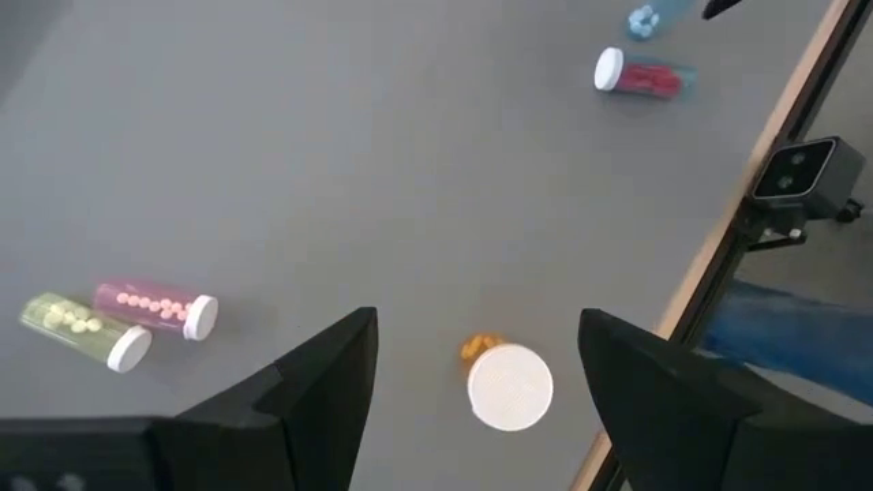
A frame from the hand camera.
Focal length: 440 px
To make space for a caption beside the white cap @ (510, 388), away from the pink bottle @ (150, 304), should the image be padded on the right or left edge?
Right.
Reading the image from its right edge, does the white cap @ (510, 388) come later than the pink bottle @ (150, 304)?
No.
